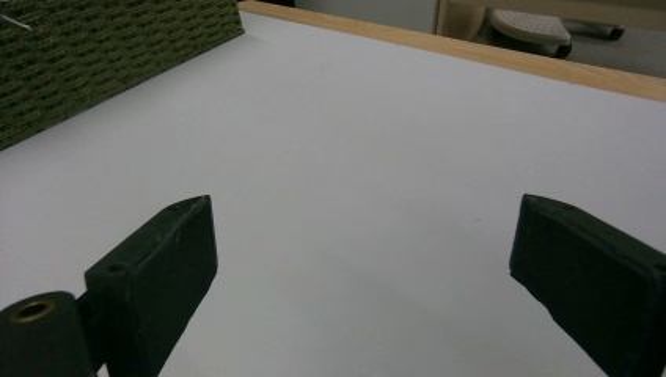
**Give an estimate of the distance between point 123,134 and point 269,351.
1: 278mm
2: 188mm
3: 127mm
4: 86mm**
1

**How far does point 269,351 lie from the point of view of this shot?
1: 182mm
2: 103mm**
1

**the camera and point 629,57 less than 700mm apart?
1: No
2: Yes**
1

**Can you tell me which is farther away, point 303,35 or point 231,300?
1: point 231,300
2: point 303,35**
2

